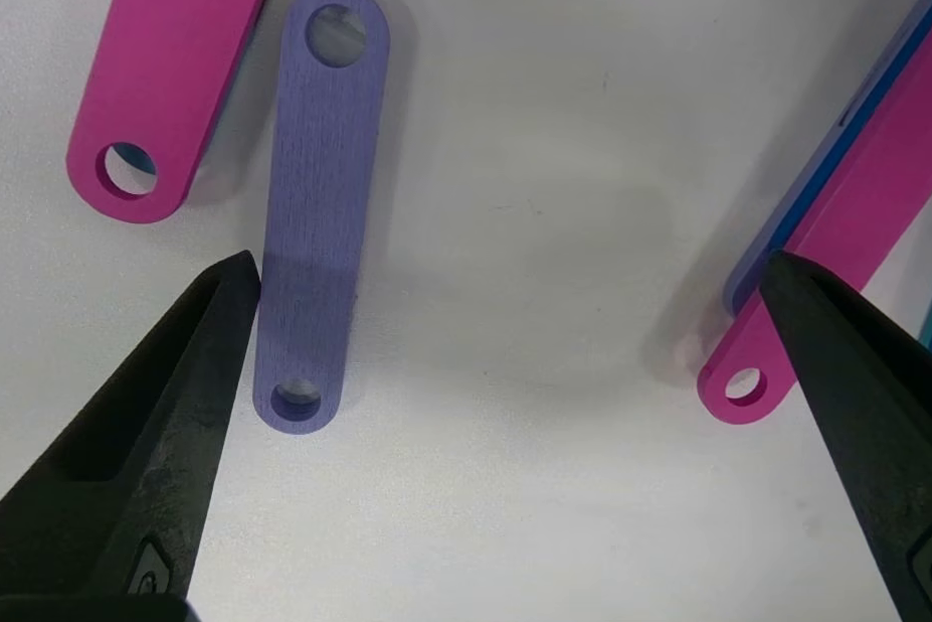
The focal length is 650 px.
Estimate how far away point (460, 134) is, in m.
0.124
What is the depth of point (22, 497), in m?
0.069
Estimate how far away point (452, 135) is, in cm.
12.4
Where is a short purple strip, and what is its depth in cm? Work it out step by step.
Position in the image: (317, 213)
Opposite edges: (268, 202), (366, 214)
Apparent size = √((366 - 268)² + (214 - 202)²) = 99 px
Real size ≈ 1.8 cm
Depth = focal length · real size / apparent size = 650 · 1.8 / 99 = 11.8 cm
